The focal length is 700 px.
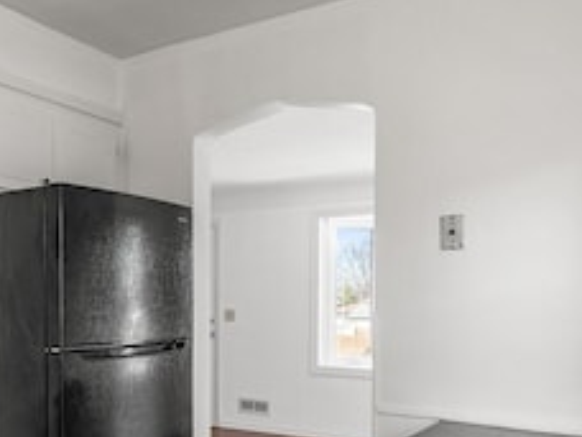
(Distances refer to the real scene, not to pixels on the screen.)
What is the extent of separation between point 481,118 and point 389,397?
3.42ft

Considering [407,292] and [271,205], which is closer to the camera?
[407,292]

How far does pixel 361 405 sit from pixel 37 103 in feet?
14.5

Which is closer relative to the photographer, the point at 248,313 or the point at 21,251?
the point at 21,251

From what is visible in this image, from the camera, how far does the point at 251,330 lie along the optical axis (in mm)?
7012

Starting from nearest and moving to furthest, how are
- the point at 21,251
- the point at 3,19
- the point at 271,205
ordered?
the point at 21,251 < the point at 3,19 < the point at 271,205

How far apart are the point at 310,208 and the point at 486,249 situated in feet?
14.2

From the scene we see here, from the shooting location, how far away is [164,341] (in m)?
2.77

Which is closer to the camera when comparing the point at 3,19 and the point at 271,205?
the point at 3,19

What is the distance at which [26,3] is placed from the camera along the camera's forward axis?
284 centimetres

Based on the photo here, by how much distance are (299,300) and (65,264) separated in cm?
462

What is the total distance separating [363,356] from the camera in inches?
260

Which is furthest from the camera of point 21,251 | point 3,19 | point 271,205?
point 271,205

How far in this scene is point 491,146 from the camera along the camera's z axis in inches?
103

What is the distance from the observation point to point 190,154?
10.5 feet

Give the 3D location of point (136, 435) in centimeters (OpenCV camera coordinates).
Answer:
(-60, 84, 258)

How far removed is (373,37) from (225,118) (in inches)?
27.8

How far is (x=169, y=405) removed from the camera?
2.79 metres

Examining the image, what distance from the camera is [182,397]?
2887 millimetres

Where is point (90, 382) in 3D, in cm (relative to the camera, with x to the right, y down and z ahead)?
(-72, 58, 237)

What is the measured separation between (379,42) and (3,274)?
1.67 m

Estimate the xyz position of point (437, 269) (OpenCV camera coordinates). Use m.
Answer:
(0.51, 0.20, 2.63)

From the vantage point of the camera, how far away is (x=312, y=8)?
3.01m
